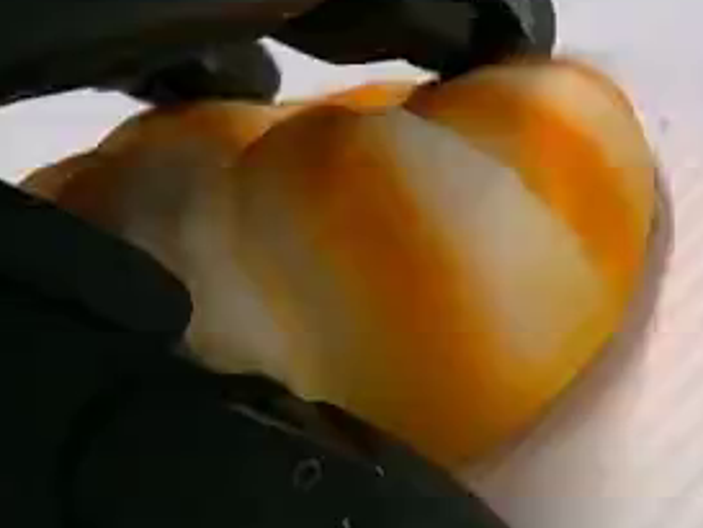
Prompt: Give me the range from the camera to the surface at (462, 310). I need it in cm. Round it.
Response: 12

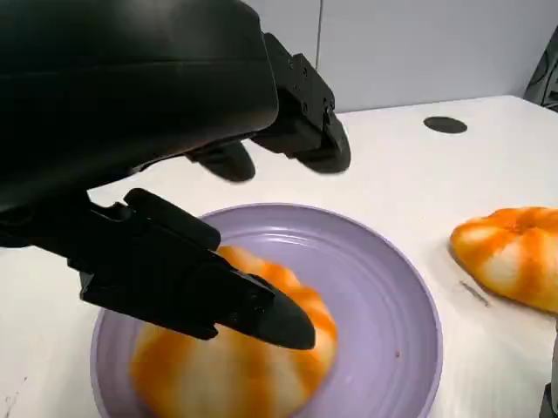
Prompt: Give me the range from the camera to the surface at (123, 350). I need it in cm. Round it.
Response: 18

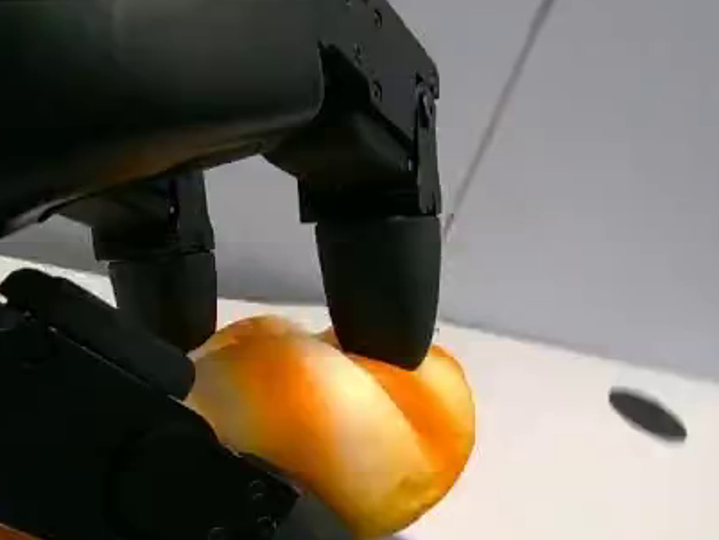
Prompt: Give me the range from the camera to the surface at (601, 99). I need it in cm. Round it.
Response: 37

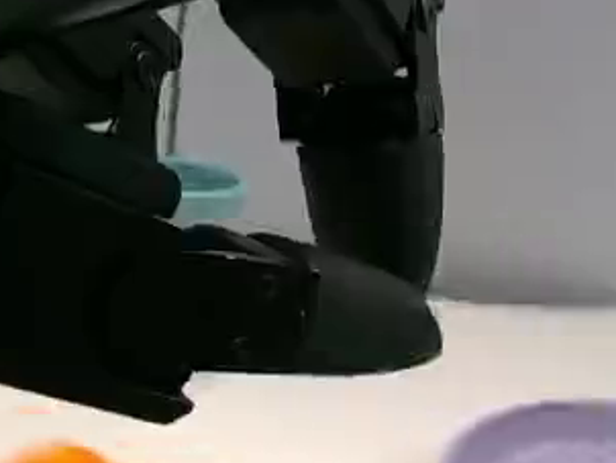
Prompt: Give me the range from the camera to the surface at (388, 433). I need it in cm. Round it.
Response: 35

